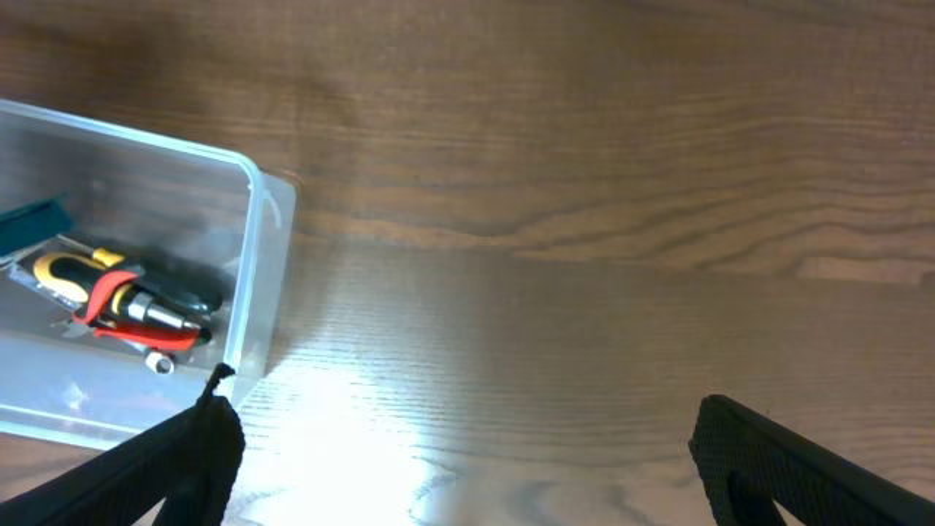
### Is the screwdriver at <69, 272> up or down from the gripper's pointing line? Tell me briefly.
You'd move down.

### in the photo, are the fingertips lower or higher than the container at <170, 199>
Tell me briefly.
In the photo, the fingertips appear lower than the container at <170, 199>.

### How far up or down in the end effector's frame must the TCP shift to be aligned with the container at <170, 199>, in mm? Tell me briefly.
Go 36 mm down.

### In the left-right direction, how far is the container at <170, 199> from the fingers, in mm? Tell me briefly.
226 mm to the left, approximately.

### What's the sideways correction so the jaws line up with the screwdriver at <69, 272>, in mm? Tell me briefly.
Something like 276 mm to the left.

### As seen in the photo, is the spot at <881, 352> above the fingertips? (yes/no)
Yes.

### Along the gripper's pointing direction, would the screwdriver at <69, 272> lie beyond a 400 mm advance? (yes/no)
no

